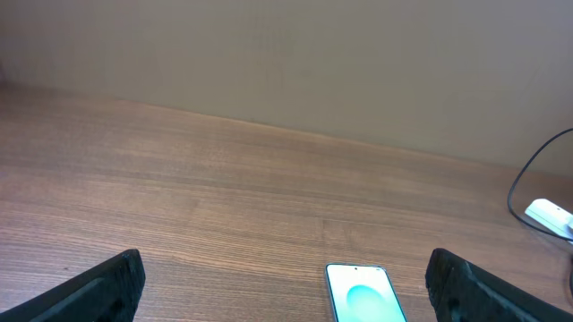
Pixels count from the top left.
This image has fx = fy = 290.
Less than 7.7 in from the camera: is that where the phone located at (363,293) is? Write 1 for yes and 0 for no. 0
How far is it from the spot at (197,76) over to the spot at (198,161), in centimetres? Looks like 21.3 cm.
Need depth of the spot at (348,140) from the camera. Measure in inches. Estimated at 25.0 in.
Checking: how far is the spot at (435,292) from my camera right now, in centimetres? About 9.0 cm from the camera.
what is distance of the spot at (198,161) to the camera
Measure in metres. Depth: 0.456 m.
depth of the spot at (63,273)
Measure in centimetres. That's 25.7 cm.
